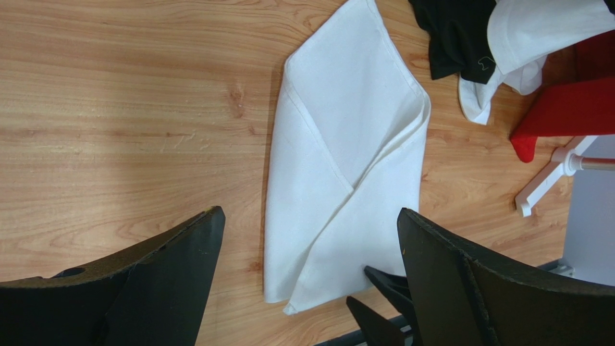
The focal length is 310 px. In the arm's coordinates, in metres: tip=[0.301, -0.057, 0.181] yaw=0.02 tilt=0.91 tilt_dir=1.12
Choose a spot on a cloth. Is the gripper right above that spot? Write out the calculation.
Cloth: at (353, 111)
Going straight down, the gripper lands at: (221, 180)
Error right in the image ~ 0.154 m
Error up in the image ~ 0.074 m
Image right, in the arm's axes = (cos(yaw), sin(yaw)) = (cos(0.02), sin(0.02)) = (1.000, 0.020)
Image up, in the arm's axes = (-sin(yaw), cos(yaw)) = (-0.020, 1.000)
Move = error right * image right + error up * image up = 0.154 * (1.000, 0.020) + 0.074 * (-0.020, 1.000) = (0.153, 0.077) m
Target = tip + move = (0.301, -0.057) + (0.153, 0.077) = (0.454, 0.020) m
Length of the move = sqrt(0.153**2 + 0.077**2) = 0.171 m
Lined up (within 0.02 m)? 0.171 >= 0.02, so no
